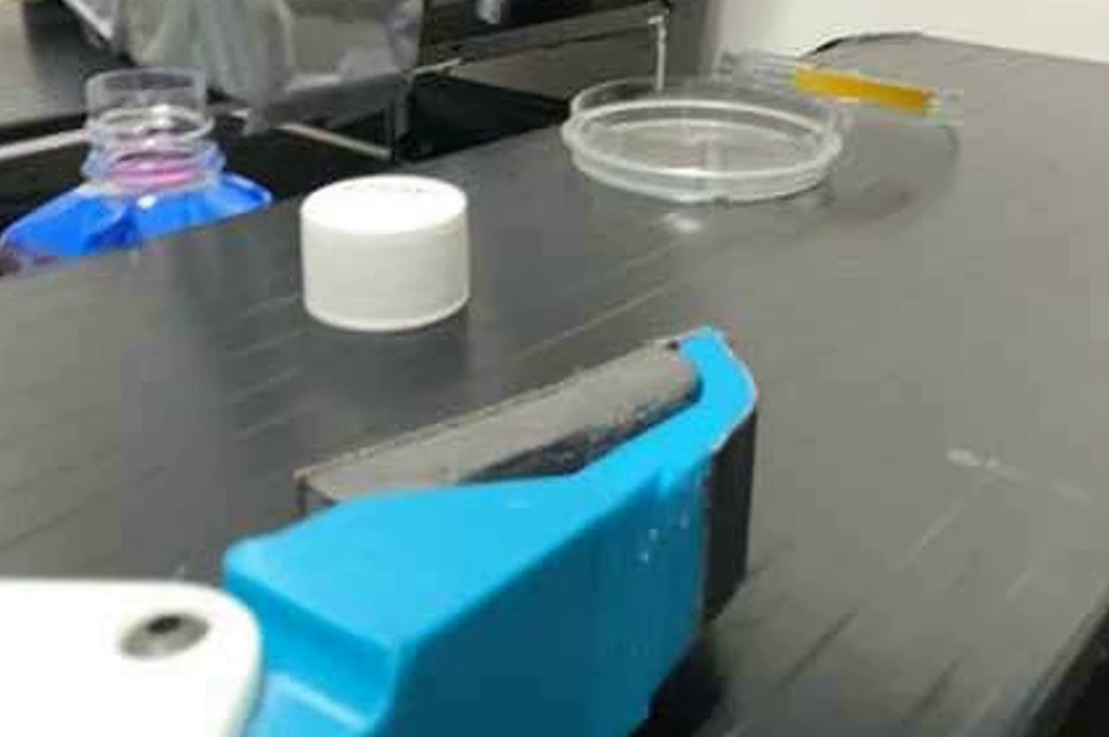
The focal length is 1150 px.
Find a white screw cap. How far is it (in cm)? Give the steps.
Location: (388, 254)
Endpoints: (301, 254), (470, 254)
Span in the image = 470 - 301 = 169 px
Actual span ≈ 3.9 cm
Distance from the camera = focal length · actual span / span in the image = 1150 · 3.9 / 169 = 26.5 cm
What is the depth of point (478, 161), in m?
0.392
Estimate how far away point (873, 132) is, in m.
0.441
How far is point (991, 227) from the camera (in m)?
0.342
